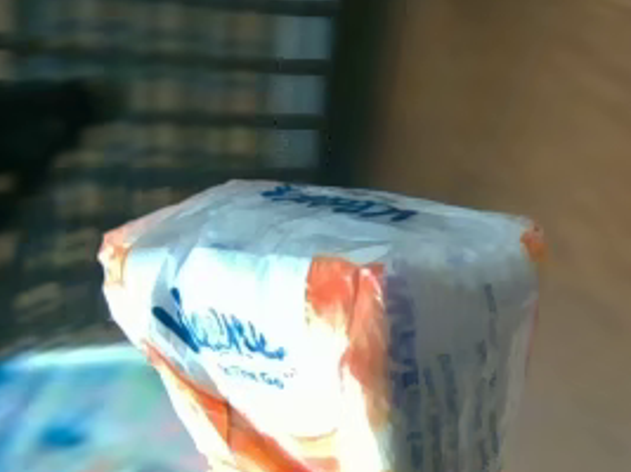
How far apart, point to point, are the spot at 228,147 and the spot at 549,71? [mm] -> about 263 mm
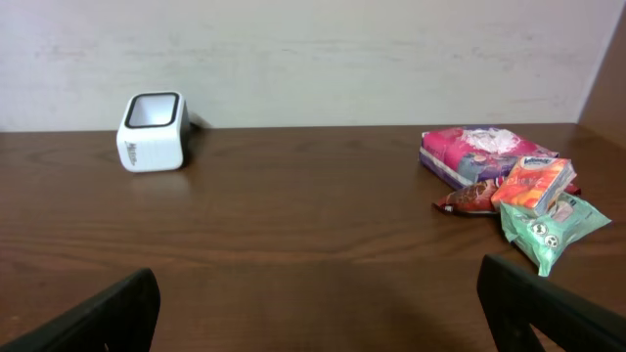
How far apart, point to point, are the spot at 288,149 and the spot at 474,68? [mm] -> about 369 mm
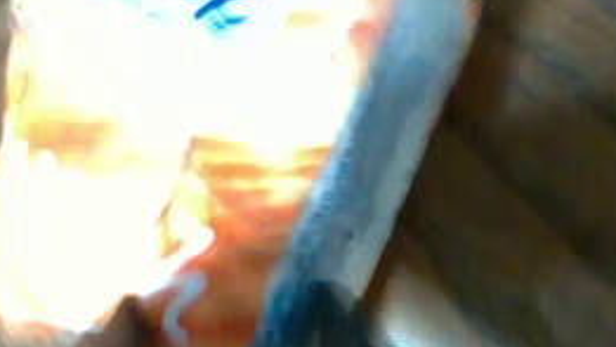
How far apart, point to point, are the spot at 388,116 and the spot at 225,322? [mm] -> about 29 mm
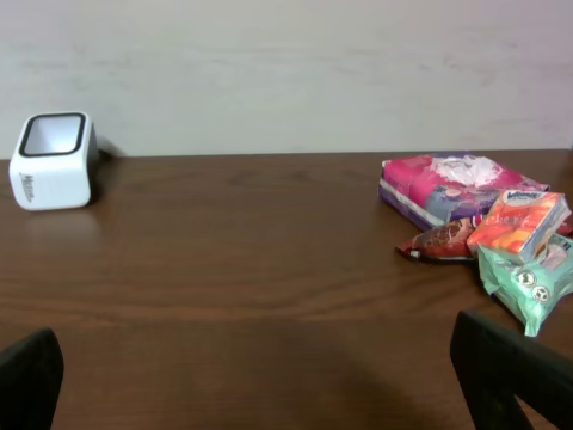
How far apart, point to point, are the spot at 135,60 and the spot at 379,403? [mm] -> about 507 mm
